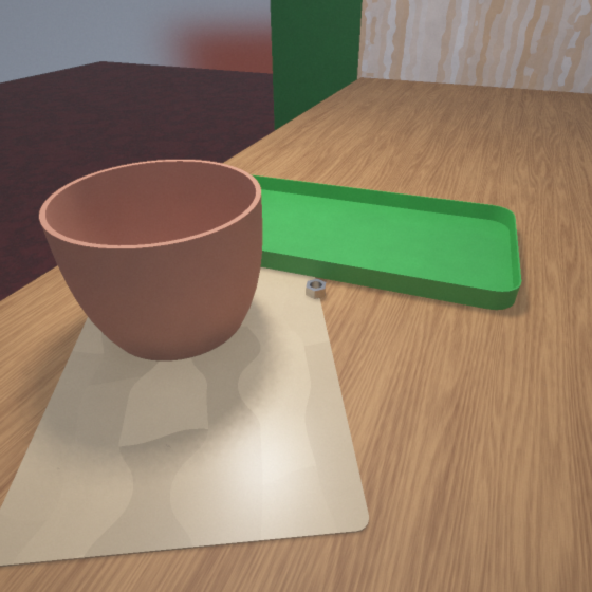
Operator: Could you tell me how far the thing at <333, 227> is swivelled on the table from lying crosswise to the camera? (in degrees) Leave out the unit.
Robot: 19
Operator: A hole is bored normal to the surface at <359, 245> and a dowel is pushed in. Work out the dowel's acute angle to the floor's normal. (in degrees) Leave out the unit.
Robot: 0
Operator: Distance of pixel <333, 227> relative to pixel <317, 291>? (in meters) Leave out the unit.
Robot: 0.152
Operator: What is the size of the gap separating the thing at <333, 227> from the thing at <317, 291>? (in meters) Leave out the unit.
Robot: 0.017
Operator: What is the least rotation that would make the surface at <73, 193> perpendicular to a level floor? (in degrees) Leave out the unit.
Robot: 0
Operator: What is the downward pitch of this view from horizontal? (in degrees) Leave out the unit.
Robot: 36
